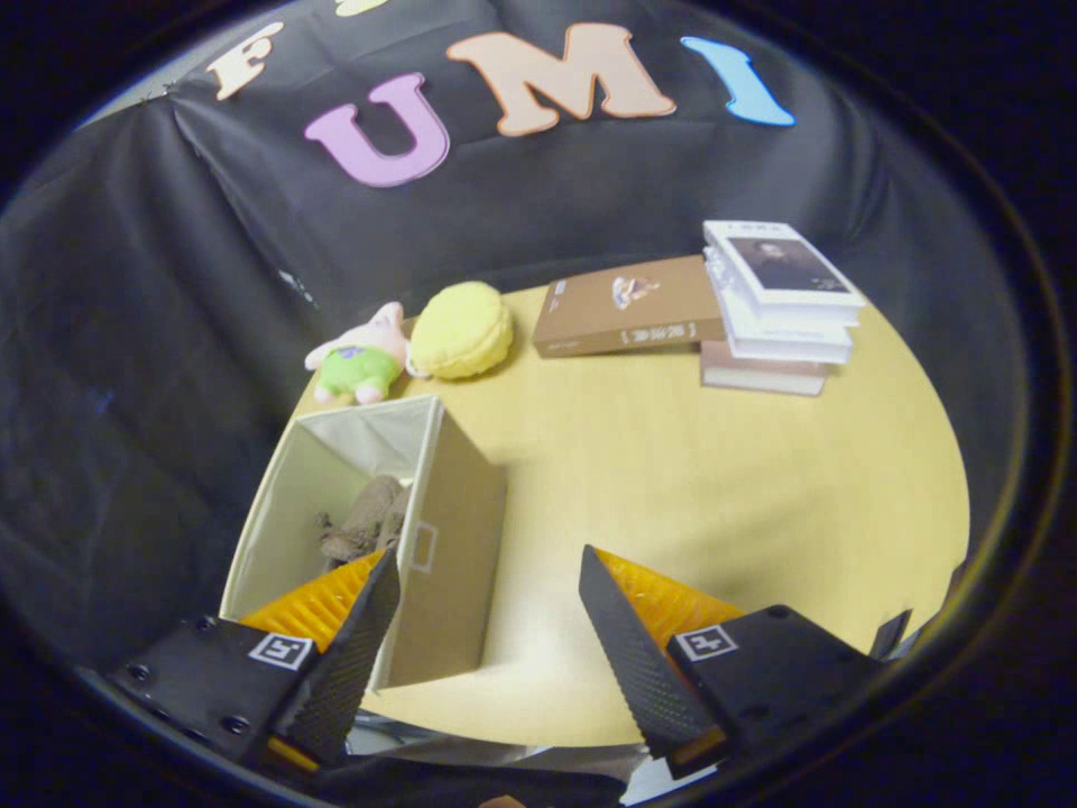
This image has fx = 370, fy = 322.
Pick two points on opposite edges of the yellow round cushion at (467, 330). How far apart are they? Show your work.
Real size ≈ 14.8 cm
Opposite edges: (413, 330), (512, 330)
Size in the image = 512 − 413 = 99 px
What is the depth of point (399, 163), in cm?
61.0
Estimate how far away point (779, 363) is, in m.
0.347
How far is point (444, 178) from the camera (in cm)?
64.0
